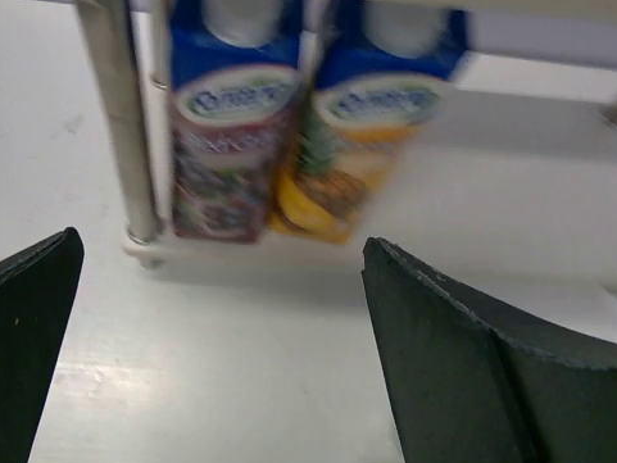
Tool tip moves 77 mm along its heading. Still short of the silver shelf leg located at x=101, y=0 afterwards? Yes
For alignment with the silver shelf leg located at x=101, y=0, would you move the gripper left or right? Left
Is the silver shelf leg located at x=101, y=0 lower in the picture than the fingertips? No
